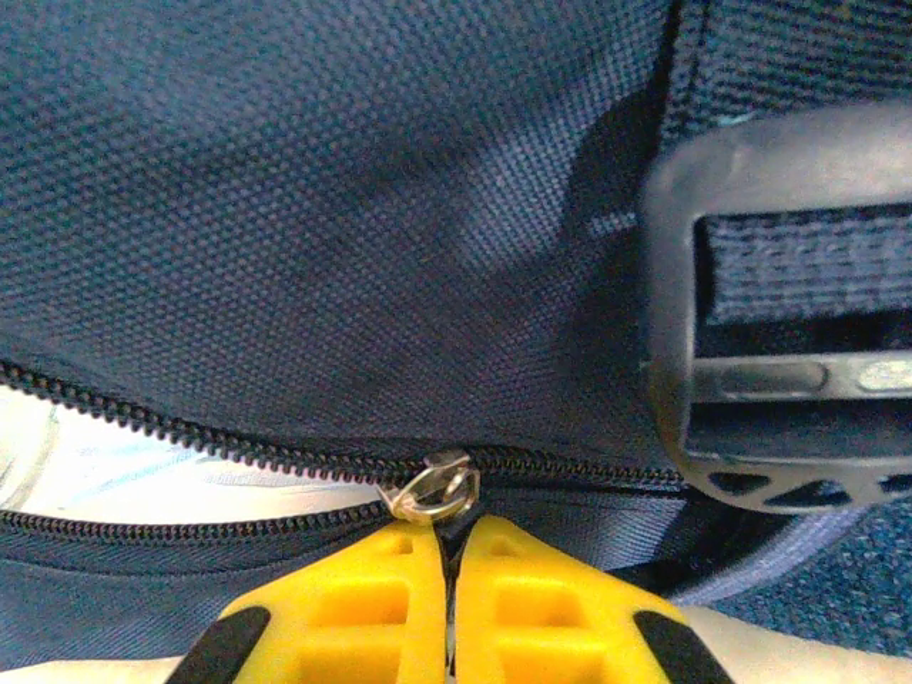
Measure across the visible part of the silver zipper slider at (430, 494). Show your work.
Actual size ≈ 1.5 cm
Endpoints: (394, 516), (476, 468)
Apparent size = √((476 − 394)² + (516 − 468)²) = 95 px
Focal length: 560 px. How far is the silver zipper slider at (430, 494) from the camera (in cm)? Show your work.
Depth = focal length × actual size / apparent size = 560 × 1.5 / 95 = 8.8 cm
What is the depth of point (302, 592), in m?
0.068
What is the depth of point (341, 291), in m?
0.067
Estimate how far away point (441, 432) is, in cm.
8.6
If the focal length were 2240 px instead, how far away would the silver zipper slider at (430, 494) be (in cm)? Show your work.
Depth = focal length × actual size / apparent size = 2240 × 1.5 / 95 = 35.4 cm
